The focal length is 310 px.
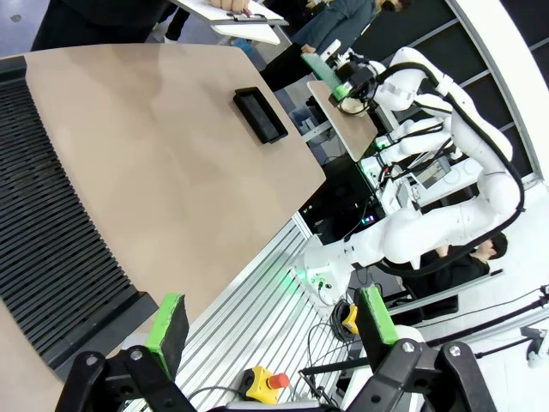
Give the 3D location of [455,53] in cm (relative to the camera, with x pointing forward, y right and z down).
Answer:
(348.3, 257.8, -222.7)

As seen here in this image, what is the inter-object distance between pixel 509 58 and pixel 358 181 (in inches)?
131.99

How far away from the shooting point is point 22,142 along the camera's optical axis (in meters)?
0.34

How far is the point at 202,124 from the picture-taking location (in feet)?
2.35

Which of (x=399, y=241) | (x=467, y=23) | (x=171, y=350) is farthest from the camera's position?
(x=467, y=23)

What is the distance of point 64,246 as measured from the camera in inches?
13.83

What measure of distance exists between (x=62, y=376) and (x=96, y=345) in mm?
63

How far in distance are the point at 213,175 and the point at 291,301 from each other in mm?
475

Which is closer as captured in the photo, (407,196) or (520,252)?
(407,196)

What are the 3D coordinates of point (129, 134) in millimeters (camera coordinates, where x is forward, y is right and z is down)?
(537, -276, -146)

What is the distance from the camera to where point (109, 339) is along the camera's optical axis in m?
0.33

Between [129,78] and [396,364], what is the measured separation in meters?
0.70

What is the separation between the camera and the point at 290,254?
1016 mm

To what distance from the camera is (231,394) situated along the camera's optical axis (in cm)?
62.7

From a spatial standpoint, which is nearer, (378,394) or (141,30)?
(378,394)

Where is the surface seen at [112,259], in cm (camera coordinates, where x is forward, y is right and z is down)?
(40.1, -23.1, 7.0)

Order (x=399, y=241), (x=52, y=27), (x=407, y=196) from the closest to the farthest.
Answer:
1. (x=52, y=27)
2. (x=399, y=241)
3. (x=407, y=196)

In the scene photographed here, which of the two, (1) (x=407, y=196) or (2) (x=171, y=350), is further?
(1) (x=407, y=196)

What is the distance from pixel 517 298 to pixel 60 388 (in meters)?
3.36

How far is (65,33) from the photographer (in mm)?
517

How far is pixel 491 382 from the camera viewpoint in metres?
1.90

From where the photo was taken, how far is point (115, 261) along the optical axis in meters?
0.40

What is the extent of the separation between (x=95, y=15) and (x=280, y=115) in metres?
0.70
